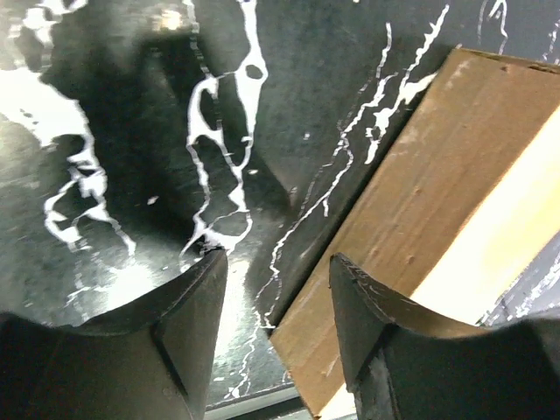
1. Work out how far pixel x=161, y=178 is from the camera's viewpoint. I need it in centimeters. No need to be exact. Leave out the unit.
12
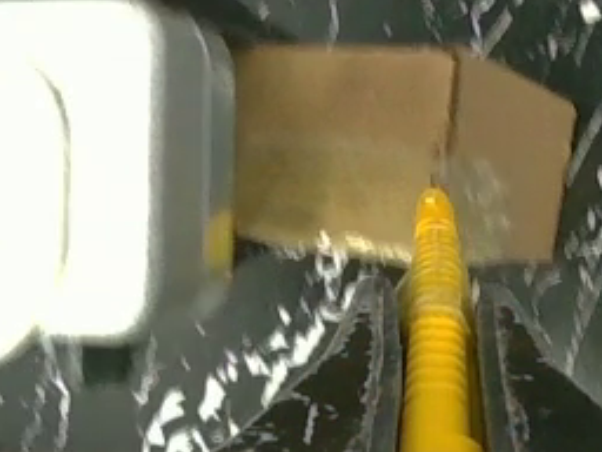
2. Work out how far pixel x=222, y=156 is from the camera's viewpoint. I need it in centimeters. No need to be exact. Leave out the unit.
13
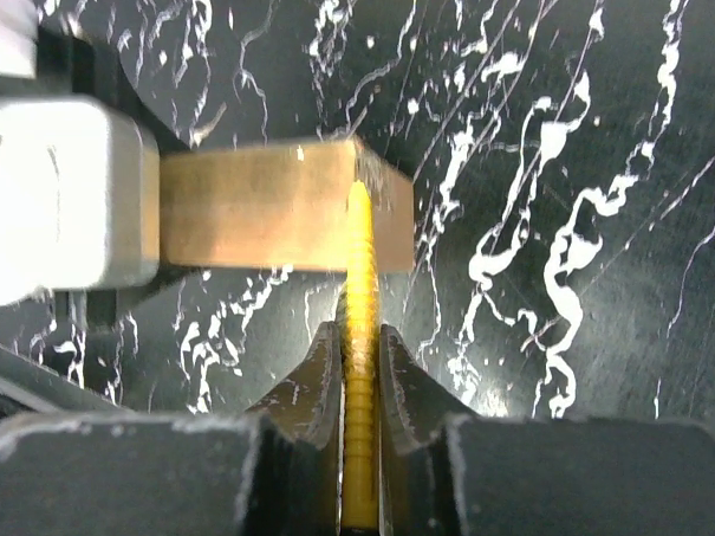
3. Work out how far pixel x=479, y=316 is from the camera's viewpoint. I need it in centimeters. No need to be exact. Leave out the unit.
26
